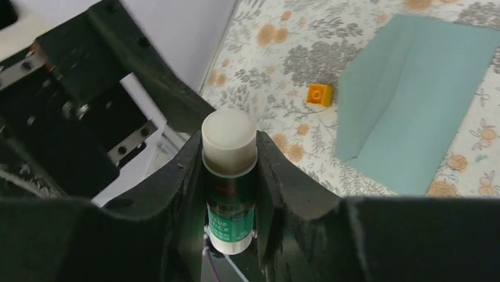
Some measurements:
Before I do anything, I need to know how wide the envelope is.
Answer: approximately 16 cm
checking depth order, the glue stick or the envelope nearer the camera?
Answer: the glue stick
